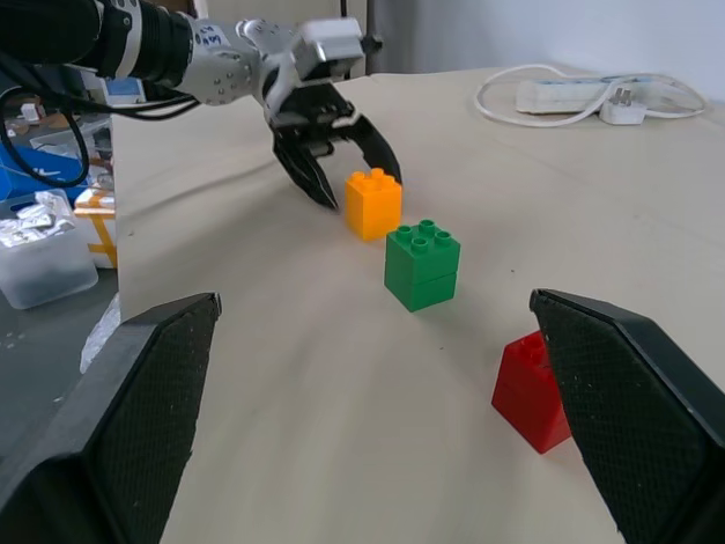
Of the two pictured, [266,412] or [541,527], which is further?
[266,412]

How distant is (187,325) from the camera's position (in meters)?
0.083

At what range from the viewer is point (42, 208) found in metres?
1.412

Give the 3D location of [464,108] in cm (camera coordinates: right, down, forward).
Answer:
(13.6, -21.9, 60.8)

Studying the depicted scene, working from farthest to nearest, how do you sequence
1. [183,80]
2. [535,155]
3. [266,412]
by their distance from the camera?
1. [535,155]
2. [183,80]
3. [266,412]

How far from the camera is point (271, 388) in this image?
8.57 inches

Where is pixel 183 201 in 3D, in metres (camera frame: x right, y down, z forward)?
(-0.151, -0.059, 0.382)

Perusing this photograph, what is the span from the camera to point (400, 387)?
21.8cm

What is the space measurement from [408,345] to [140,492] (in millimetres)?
187

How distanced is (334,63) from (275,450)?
0.814 feet

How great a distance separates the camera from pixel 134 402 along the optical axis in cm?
6.3

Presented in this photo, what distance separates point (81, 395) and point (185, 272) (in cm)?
25.2

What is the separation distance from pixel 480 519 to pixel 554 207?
0.895 feet

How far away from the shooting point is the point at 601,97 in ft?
1.827

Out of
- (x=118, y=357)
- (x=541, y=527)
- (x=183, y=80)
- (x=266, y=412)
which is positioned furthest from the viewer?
(x=183, y=80)

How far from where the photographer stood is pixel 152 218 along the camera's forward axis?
358 millimetres

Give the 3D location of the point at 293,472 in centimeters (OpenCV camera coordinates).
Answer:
(-2.8, 8.0, 18.1)

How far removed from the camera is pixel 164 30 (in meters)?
0.318

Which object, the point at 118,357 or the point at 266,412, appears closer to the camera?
the point at 118,357

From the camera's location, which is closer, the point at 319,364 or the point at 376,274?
the point at 319,364

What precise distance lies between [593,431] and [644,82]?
65.0 cm

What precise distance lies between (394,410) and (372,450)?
23 mm

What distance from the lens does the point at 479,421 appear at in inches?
7.90
